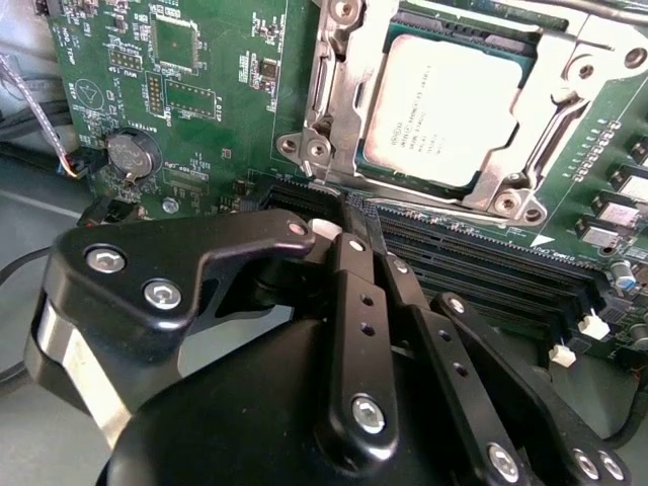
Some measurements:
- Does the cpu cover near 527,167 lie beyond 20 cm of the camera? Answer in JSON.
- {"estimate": false}
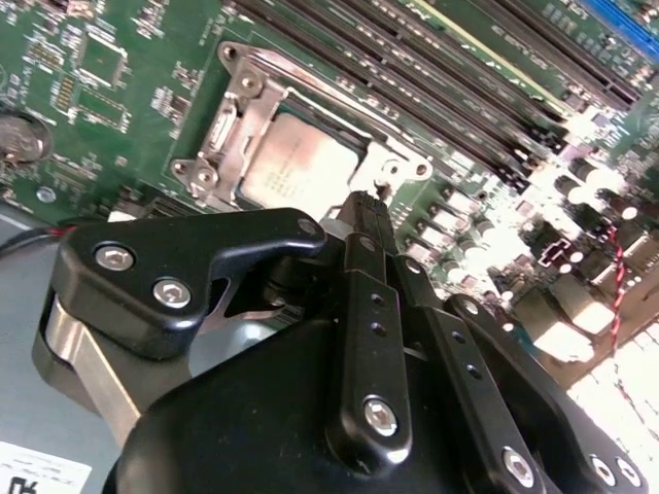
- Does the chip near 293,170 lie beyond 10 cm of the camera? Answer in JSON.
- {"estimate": true}
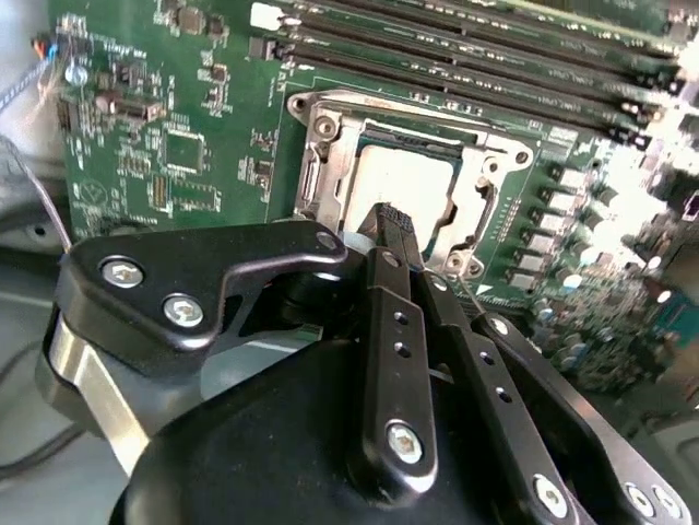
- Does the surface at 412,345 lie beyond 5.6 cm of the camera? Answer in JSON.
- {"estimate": true}
